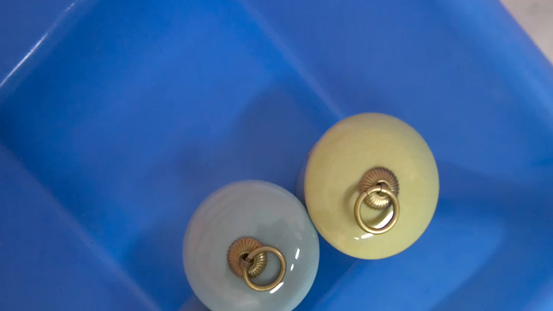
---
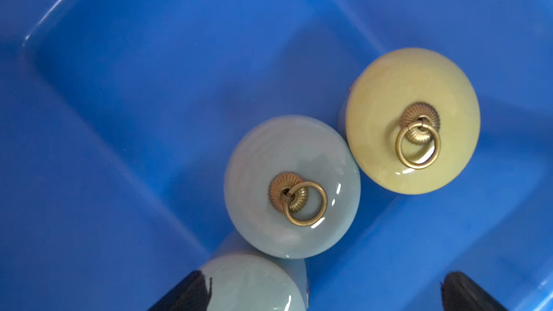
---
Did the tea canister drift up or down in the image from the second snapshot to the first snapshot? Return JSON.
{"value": "down"}

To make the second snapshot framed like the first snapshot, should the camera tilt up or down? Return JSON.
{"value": "up"}

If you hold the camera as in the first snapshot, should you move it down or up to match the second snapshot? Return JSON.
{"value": "down"}

